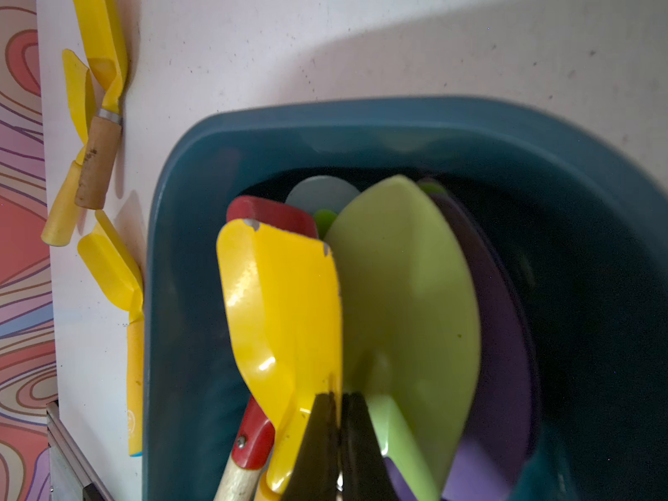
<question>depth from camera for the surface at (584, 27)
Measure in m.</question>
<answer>The depth is 0.087 m.</answer>
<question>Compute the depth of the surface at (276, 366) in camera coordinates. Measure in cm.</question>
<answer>It's roughly 12.4 cm from the lens.</answer>
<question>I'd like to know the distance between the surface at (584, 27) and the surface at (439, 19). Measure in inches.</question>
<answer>1.9 in or so.</answer>
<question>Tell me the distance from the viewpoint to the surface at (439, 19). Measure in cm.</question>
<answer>11.1 cm or so.</answer>
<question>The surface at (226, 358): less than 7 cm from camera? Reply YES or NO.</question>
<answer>NO</answer>
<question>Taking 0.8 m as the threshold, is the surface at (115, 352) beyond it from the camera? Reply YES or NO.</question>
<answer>NO</answer>
